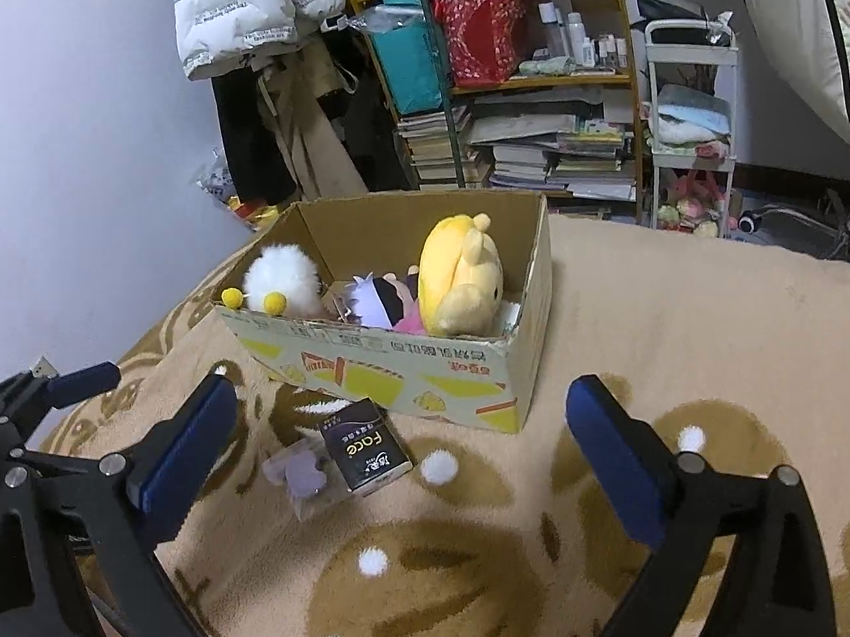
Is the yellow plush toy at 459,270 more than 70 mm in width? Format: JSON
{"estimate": false}

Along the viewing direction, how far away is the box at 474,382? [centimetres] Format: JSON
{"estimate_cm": 23}

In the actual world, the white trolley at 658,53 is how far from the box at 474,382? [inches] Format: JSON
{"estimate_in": 28}

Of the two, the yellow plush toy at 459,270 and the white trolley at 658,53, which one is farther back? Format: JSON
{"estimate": "white trolley"}

